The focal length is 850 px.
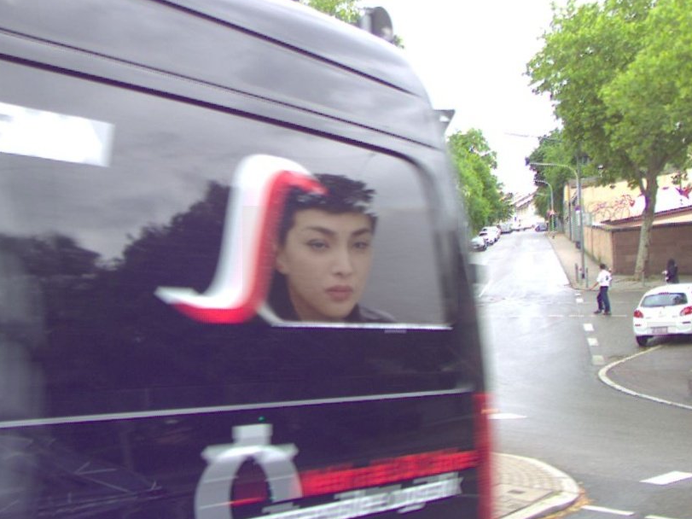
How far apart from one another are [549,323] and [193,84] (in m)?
28.5

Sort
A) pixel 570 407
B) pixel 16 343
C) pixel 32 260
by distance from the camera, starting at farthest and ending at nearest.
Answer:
pixel 570 407 → pixel 32 260 → pixel 16 343

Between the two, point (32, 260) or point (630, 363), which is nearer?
point (32, 260)

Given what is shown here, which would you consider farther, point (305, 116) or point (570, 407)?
point (570, 407)

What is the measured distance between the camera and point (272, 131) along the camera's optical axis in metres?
2.40

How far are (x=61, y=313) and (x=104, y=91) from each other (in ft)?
1.94

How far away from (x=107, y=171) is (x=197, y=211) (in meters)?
0.26

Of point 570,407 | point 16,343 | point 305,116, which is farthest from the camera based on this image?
point 570,407

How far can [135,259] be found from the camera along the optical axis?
191 cm

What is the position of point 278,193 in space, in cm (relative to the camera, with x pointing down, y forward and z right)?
(-18, 241, -20)

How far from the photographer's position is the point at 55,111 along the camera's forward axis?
1.74 m

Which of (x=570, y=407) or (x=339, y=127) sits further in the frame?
(x=570, y=407)

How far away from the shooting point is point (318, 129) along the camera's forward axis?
2538 mm

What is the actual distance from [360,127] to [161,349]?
3.22 ft

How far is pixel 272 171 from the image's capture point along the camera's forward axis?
240cm

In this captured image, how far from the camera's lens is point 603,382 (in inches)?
814

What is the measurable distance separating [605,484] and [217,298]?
8.10 metres

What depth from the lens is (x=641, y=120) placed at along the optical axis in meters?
23.4

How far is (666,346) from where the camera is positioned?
24148mm

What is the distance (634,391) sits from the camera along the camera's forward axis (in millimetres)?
19532

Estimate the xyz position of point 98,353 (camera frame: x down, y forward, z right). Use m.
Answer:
(0.20, 1.82, -0.55)

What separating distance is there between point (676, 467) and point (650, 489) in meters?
1.68

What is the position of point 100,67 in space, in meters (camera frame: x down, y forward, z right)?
(-0.44, 1.97, -0.58)
